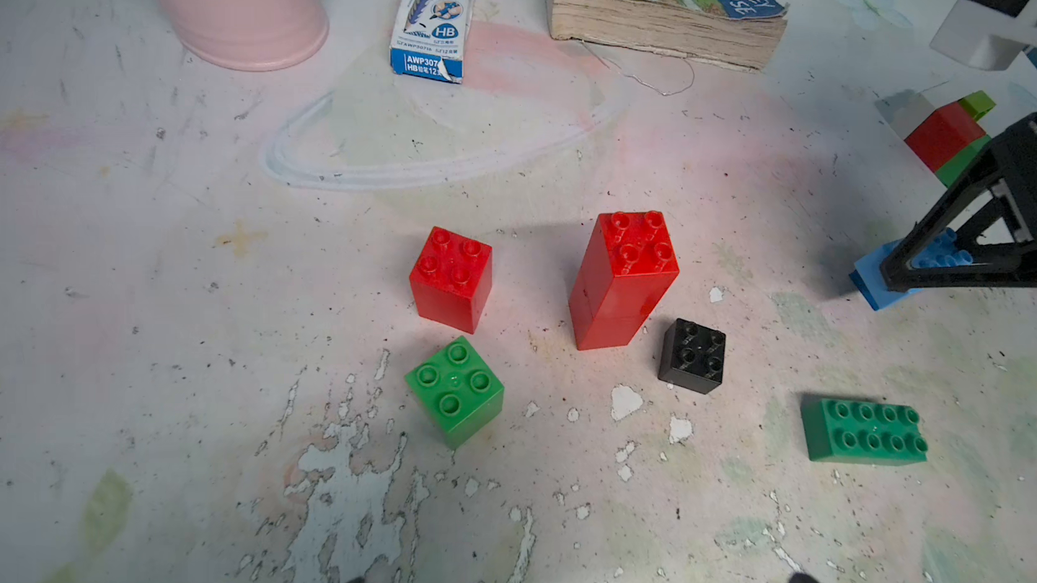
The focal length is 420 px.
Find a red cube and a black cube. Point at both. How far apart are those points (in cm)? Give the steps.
Red cube: at (452, 271), depth ≈ 20.3 cm
Black cube: at (692, 348), depth ≈ 23.5 cm
Difference in the image plane ≈ 13.0 cm
Depth difference = 23.5 - 20.3 = 3.2 cm
Distance = √(difference in the image plane² + depth difference²) = √(13.0² + 3.2²) = 13.4 cm
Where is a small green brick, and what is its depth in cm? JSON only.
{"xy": [457, 387], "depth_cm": 18.7}
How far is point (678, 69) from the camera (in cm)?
36.0
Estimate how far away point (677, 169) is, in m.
0.317
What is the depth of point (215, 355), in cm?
21.0
